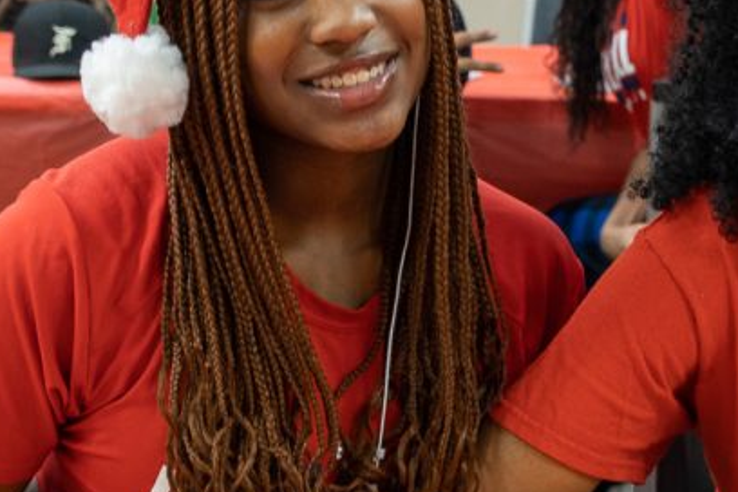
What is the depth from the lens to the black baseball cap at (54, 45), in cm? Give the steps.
Opposite edges: (12, 32), (109, 32)
Real size across the view ≈ 22.5 cm
Size in the image = 109 − 12 = 97 px
Focal length ≈ 2000 px
Depth = focal length × real size ÷ size in the image = 2000 × 22.5 ÷ 97 = 463.9 cm
